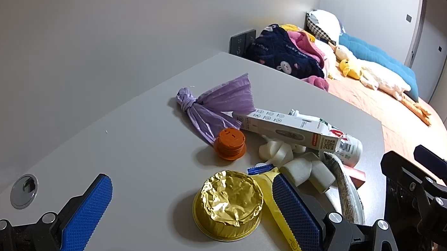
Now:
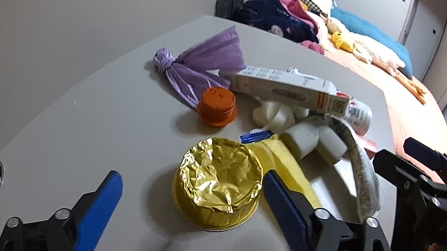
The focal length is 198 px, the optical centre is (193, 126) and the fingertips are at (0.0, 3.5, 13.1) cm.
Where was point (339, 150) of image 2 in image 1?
[328, 181]
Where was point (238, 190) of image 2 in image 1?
[244, 210]
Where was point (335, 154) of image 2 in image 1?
[325, 183]
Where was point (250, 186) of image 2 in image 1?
[253, 207]
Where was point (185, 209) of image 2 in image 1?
[203, 224]
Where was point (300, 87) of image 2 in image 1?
[298, 129]
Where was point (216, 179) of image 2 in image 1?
[228, 201]
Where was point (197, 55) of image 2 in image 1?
[215, 98]
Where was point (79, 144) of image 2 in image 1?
[110, 168]
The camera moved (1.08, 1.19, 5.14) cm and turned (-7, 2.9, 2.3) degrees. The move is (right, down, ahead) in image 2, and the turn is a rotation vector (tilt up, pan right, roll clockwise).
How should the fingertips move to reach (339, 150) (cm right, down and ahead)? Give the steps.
Match in image 1: (328, 181)
Lens distortion: too large to triangulate
Depth ≈ 16.1 cm
Right of the camera ≈ 14.9 cm
Down from the camera ≈ 2.5 cm
From the fingertips = (right, down, depth) - fingertips = (14.9, 2.5, 16.1) - (0.0, 3.5, 13.1) = (14.9, -1.0, 3.0) cm
Between the fingers? no
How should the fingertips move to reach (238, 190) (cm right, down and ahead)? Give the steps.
Match in image 1: (244, 210)
Lens distortion: too large to triangulate
Depth ≈ 13.9 cm
Right of the camera ≈ 3.4 cm
Down from the camera ≈ 4.8 cm
From the fingertips = (right, down, depth) - fingertips = (3.4, 4.8, 13.9) - (0.0, 3.5, 13.1) = (3.4, 1.3, 0.8) cm
Between the fingers? maybe
